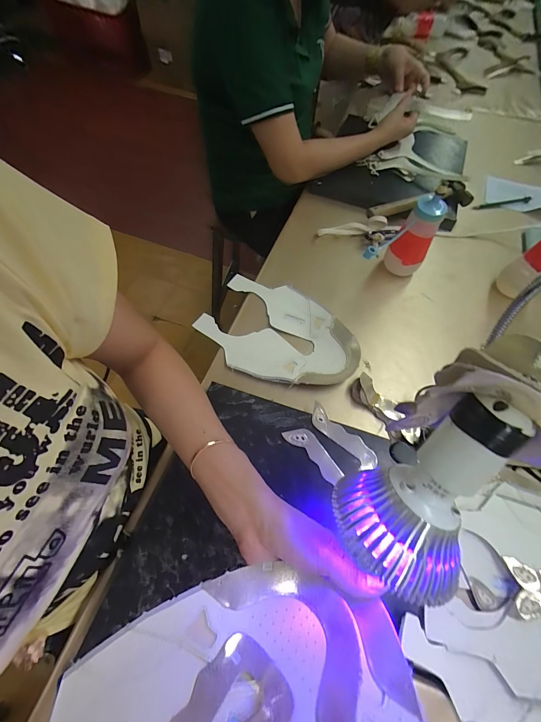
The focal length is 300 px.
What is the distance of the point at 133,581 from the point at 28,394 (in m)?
0.256

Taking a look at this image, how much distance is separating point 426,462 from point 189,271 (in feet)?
4.698

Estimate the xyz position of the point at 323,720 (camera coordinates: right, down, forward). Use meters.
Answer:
(0.032, 0.217, 0.183)

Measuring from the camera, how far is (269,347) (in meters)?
0.473

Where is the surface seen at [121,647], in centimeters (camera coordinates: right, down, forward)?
(-10.8, 20.8, 22.0)

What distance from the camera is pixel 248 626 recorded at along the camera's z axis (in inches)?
9.18

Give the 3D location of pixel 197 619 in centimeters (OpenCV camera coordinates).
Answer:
(-5.6, 19.8, 23.2)

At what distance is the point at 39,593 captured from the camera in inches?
7.69

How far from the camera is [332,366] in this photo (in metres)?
0.455

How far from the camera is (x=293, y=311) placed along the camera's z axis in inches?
19.84

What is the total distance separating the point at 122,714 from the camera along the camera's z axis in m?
0.198

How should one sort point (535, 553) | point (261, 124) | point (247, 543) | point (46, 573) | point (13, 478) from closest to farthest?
point (13, 478) → point (46, 573) → point (247, 543) → point (535, 553) → point (261, 124)

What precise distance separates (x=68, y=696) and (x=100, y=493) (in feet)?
0.428

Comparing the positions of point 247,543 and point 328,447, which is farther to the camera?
point 328,447

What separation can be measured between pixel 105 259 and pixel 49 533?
187 millimetres

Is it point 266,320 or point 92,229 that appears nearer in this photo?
point 92,229

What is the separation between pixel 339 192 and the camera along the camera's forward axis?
63.1 centimetres

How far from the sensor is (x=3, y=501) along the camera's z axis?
0.167 m

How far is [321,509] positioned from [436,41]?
4.909ft

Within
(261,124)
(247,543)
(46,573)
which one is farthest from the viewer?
(261,124)

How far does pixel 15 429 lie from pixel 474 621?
18.09 inches

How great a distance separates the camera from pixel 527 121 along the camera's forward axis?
800 millimetres

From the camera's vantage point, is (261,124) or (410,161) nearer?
(261,124)
